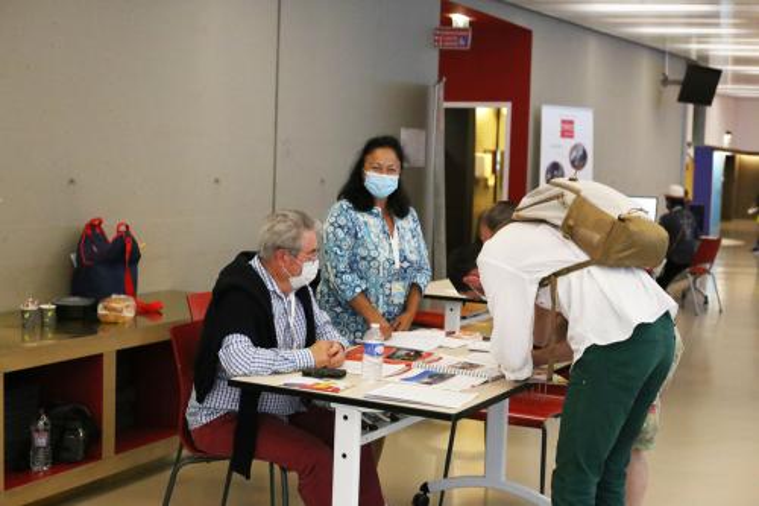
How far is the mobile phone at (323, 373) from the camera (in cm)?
371.5
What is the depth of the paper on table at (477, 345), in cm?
442.2
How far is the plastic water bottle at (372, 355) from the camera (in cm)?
369.1
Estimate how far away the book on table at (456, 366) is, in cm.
398.2
